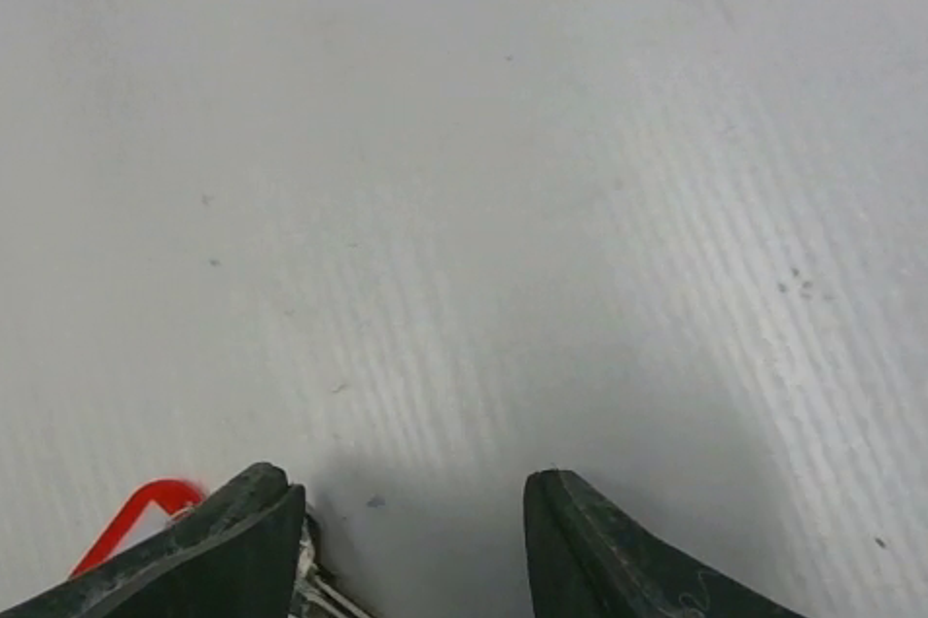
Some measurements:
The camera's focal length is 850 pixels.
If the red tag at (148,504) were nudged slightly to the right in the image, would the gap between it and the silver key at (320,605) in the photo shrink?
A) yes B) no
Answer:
A)
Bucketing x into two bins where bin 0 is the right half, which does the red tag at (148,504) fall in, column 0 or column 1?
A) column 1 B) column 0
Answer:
A)
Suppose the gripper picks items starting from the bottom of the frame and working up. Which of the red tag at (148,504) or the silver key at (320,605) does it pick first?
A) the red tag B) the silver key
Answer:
B)
